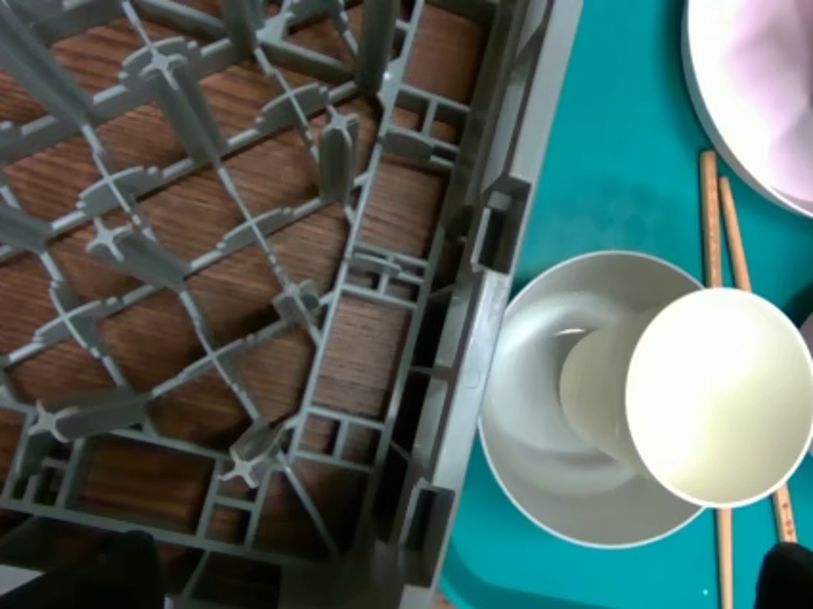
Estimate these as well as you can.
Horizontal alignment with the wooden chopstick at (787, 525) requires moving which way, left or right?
I'm going with right.
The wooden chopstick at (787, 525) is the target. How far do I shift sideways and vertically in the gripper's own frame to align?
Shift 16.6cm right and 14.9cm down.
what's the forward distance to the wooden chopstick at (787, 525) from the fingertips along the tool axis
Around 17.3cm forward.
